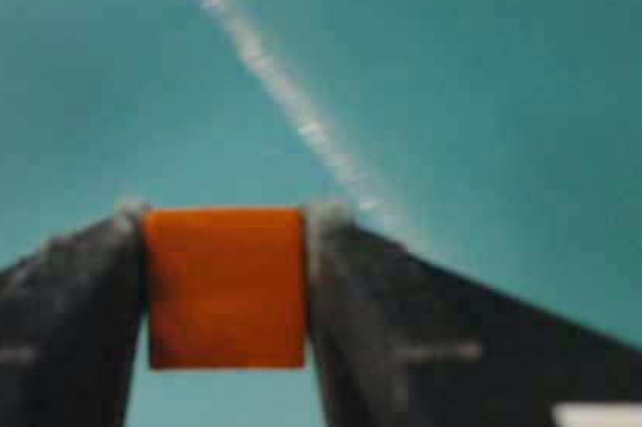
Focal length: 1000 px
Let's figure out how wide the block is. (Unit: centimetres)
approximately 2.3 centimeters

